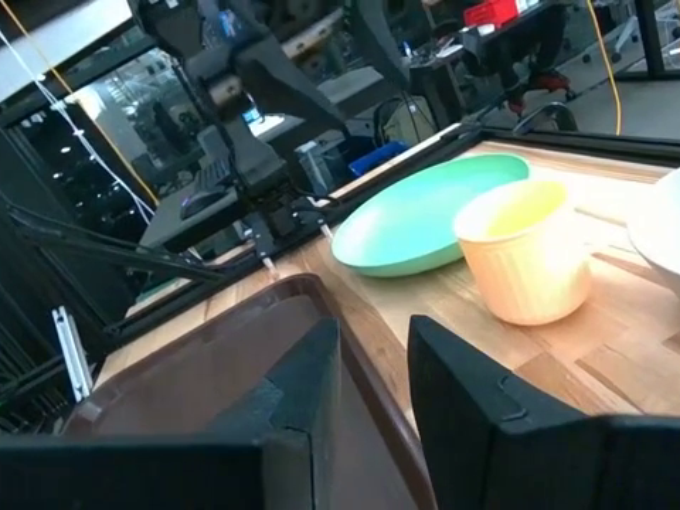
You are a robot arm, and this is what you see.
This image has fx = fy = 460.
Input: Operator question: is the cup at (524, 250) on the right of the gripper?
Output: Yep
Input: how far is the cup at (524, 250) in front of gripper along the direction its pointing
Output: Around 8.0 inches
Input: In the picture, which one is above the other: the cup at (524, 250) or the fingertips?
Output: The cup at (524, 250)
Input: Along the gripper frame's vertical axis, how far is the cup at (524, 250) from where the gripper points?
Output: Down by 2.1 inches
